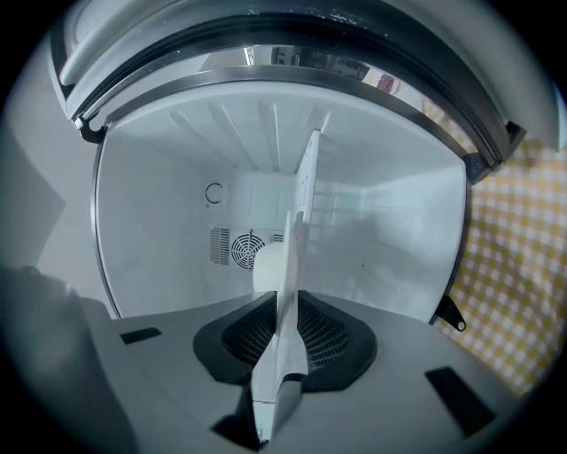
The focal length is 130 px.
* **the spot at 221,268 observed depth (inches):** 12
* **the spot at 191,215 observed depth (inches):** 10
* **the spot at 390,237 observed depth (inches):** 8
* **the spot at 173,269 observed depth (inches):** 8
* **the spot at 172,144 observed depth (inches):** 5
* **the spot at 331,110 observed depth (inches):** 3
